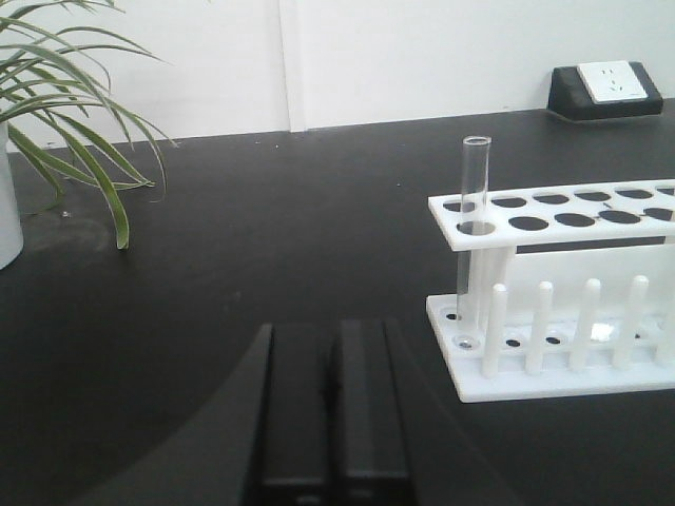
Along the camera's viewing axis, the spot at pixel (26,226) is 58.3 centimeters out.
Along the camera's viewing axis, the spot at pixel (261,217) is 57.5 centimeters out.
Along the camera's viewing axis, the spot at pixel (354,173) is 68.1 centimeters out.
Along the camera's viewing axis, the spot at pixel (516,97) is 89.5 centimeters out.
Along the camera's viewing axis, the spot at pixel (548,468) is 28.3 centimeters out.
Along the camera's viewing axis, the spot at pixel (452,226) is 33.1 centimeters out.
